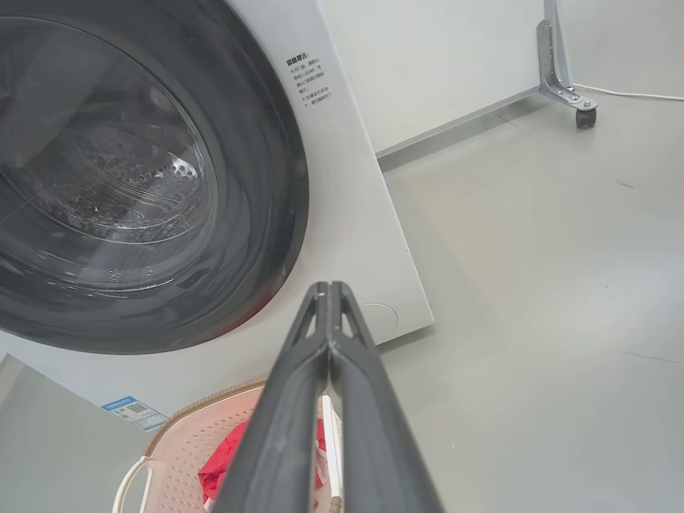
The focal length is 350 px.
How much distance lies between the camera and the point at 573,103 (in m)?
0.899

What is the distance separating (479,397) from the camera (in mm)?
495

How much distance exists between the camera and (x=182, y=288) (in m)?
0.456

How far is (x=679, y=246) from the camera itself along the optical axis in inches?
21.61

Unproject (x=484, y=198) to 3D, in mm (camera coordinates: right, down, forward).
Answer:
(342, -139, 854)

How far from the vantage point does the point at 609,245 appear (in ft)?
1.989

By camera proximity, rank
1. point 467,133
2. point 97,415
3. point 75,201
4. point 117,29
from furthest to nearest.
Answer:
point 467,133
point 97,415
point 75,201
point 117,29

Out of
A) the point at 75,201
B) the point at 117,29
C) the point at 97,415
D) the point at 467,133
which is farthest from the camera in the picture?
the point at 467,133

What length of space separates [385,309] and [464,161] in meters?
0.640

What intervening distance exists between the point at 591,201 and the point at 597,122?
334 mm

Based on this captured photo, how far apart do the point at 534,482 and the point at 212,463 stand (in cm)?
43.1

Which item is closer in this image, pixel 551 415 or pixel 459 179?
pixel 551 415

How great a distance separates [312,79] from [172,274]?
292 mm

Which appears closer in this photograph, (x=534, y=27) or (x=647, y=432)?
(x=647, y=432)

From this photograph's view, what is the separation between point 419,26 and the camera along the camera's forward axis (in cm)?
87.0

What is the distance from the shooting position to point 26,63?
333 millimetres

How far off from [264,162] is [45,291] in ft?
1.115

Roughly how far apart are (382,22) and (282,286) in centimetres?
71.0

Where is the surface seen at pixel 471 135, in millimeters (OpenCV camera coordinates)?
(402, -377, 1117)

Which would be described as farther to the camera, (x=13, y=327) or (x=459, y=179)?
(x=459, y=179)

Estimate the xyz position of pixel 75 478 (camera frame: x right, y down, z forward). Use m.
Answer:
(-0.566, 0.469, 0.684)

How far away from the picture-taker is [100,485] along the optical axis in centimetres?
64.5

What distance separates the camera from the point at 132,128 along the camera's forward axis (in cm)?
39.1
